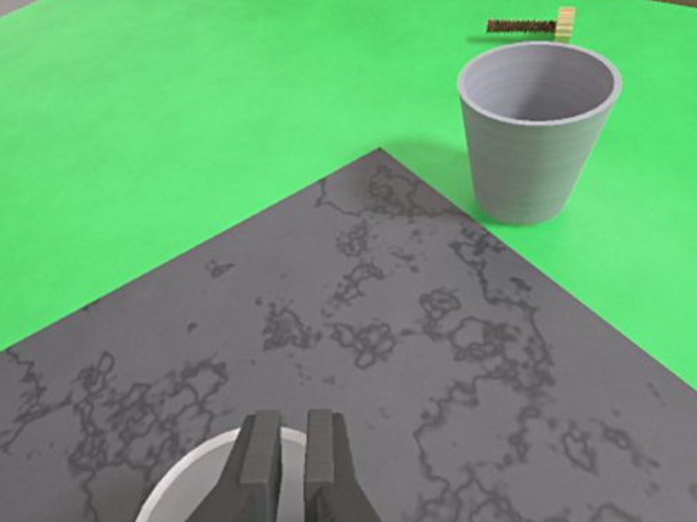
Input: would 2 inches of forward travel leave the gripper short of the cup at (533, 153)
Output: Yes.
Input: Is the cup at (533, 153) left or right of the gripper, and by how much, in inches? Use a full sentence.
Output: The arm's lateral step to align the jaws with the cup at (533, 153) is 4.2 inches to the right.
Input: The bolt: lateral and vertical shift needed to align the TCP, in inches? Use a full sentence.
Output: To face the bolt head-on, the hand should translate 7.4 inches to the right and 6.6 inches up.
